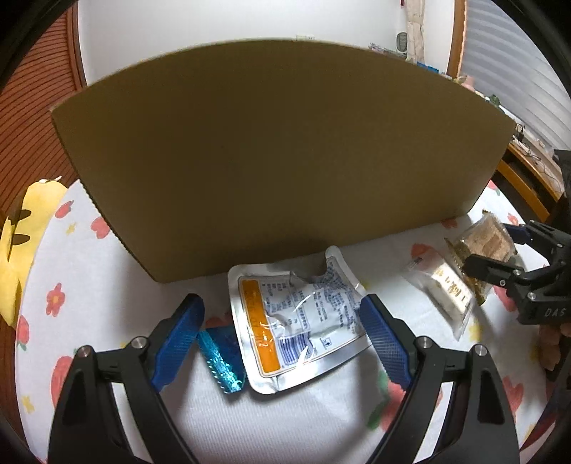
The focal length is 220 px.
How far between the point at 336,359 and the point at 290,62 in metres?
0.12

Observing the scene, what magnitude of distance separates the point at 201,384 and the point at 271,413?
3.9cm

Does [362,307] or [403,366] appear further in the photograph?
[362,307]

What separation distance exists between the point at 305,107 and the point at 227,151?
0.03 m

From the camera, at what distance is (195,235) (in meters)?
0.10

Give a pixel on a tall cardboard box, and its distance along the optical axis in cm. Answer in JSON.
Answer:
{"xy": [278, 153], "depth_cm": 7.8}

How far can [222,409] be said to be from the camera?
3.30 inches

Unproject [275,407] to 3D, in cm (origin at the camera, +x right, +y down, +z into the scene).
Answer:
(-0.4, 8.6, 8.6)

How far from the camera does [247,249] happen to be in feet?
0.40

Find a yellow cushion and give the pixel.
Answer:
(21,242)

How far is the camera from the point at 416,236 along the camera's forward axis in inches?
6.25

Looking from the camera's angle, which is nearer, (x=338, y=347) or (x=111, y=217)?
(x=111, y=217)

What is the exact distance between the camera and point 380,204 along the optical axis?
0.12 meters

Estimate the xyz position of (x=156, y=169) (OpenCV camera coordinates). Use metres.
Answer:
(-0.046, -0.025, 0.067)

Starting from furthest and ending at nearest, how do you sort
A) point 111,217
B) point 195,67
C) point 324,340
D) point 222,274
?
point 222,274
point 324,340
point 111,217
point 195,67

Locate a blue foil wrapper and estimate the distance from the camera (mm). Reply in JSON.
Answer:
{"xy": [221, 360], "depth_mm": 87}

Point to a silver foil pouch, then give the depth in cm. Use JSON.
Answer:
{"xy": [299, 314], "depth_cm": 10.2}

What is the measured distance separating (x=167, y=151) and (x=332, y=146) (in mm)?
62

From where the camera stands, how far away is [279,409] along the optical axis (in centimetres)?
8.5

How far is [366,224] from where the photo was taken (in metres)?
0.13

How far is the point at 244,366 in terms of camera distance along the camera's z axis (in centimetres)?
8.3
